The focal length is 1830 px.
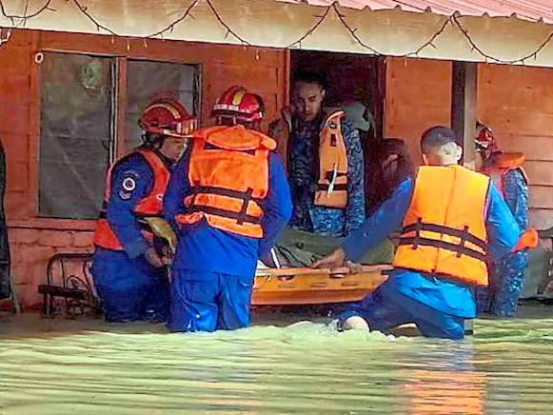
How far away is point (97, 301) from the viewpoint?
13498mm

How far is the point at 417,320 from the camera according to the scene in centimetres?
1186

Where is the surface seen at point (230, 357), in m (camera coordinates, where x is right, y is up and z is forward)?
(-0.27, -0.88, 10.79)

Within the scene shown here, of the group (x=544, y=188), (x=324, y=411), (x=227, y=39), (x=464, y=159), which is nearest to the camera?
(x=324, y=411)

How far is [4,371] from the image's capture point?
9789 mm

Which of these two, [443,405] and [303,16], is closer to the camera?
[443,405]

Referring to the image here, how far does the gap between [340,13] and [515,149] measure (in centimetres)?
569

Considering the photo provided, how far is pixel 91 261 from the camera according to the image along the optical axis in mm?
13431

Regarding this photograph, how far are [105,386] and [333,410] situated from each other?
131 cm

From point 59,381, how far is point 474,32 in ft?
13.3

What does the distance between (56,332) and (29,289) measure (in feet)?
5.33

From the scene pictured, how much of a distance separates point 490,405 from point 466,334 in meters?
3.50

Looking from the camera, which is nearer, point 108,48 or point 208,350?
point 208,350

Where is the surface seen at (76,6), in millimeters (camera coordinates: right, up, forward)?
(-1111, 1120, 10254)

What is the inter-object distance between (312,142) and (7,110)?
240 centimetres

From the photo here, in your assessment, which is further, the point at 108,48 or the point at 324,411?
the point at 108,48

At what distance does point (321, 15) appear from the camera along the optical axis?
36.5 feet

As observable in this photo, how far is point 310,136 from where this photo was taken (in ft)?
47.3

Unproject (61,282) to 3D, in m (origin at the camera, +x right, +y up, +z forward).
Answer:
(-1.60, -0.56, 13.70)

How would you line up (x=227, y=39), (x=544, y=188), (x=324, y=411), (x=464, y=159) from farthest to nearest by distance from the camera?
(x=544, y=188) → (x=464, y=159) → (x=227, y=39) → (x=324, y=411)

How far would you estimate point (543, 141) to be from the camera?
1676cm

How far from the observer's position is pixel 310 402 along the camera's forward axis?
8941 mm

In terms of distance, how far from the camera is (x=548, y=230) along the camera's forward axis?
53.9 ft
